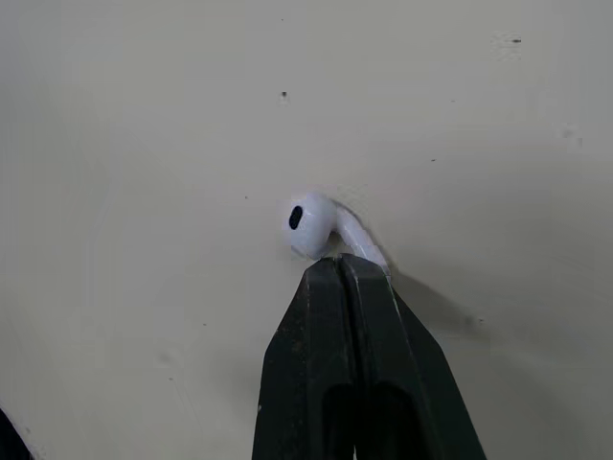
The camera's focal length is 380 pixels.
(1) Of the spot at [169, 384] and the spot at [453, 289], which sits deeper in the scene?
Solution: The spot at [169, 384]
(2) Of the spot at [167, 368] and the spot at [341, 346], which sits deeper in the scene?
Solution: The spot at [167, 368]
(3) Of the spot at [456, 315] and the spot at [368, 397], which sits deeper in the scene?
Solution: The spot at [456, 315]
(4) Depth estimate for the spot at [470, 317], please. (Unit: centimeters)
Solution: ~9.3 centimetres
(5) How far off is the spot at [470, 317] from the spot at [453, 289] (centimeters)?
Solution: ~0.8 centimetres
